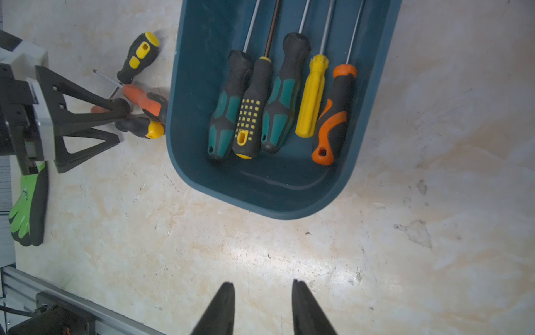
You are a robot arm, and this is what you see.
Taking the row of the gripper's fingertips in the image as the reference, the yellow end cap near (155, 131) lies above it.
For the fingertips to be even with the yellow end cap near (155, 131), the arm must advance 18cm.
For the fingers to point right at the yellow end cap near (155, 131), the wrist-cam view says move up.
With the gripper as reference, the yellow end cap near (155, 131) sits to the left.
